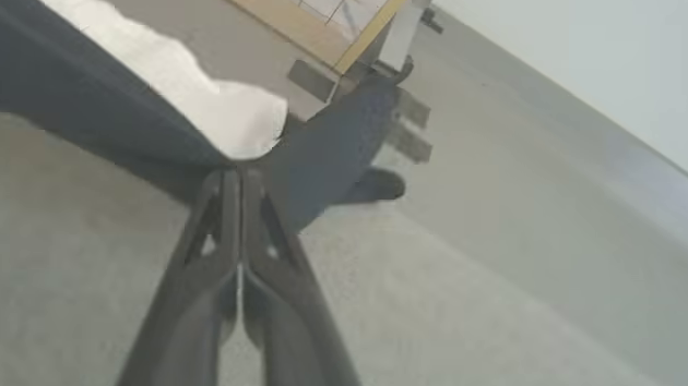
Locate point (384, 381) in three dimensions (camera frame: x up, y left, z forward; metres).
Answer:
(-0.085, -0.017, 0.263)

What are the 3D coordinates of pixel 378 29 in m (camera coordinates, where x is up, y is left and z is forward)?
(0.210, -0.044, 0.704)

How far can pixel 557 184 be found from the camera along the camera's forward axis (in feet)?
2.979

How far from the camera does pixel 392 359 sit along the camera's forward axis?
0.270 m

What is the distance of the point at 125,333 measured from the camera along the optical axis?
0.206 metres

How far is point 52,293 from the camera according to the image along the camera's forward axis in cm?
19.4

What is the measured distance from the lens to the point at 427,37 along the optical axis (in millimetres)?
875

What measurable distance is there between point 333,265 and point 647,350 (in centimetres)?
73.1

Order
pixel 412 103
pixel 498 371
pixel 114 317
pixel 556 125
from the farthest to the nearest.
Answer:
pixel 556 125
pixel 412 103
pixel 498 371
pixel 114 317

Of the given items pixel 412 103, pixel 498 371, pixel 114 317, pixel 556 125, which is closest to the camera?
pixel 114 317

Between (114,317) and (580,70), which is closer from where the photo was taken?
(114,317)

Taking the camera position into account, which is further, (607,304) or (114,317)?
(607,304)

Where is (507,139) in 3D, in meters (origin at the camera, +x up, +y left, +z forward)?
(0.085, -0.243, 0.896)

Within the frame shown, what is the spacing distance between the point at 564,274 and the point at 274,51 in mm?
502

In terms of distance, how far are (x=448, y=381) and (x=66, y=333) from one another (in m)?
0.179

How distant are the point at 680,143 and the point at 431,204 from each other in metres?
0.409

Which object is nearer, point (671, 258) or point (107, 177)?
point (107, 177)

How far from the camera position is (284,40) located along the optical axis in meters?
0.763

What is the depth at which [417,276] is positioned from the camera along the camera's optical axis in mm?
301

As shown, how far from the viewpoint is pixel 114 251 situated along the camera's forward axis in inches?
8.36

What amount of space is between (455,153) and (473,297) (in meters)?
0.534

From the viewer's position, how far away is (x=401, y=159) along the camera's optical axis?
770 mm

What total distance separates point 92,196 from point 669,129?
0.892 meters
